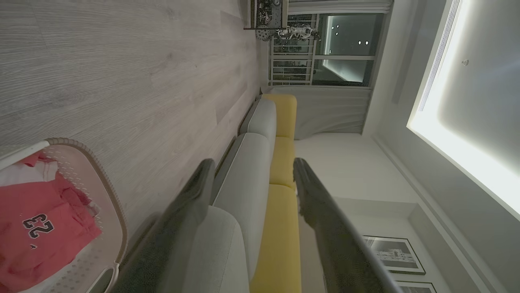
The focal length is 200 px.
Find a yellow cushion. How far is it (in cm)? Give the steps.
Location: (284, 101)
Opposite edges: (278, 136), (279, 94)
Size in the image = √((279 − 278)² + (136 − 94)²) = 42 px
Physical size ≈ 64.3 cm
Distance = focal length × physical size ÷ size in the image = 200 × 64.3 ÷ 42 = 306.2 cm
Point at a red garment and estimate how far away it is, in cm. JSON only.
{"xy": [47, 224], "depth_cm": 30.0}
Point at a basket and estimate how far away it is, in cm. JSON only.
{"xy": [94, 263], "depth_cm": 38.2}
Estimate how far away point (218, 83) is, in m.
1.419
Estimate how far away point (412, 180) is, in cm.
273.2
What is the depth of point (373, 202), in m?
2.405
